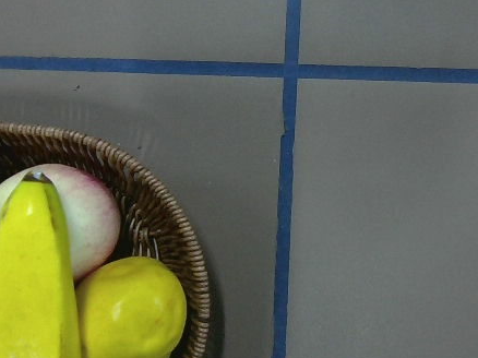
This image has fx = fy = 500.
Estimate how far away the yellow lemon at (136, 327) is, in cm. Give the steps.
Real span ≈ 6.1 cm
Edge pixels: (79, 332), (186, 323)
Span in the image = √((186 - 79)² + (332 - 323)²) = 107 px
Distance from the camera = focal length × real span / span in the image = 500 × 6.1 / 107 = 28.5 cm
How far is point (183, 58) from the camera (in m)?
0.368
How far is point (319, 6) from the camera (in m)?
0.360
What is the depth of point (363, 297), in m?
0.361
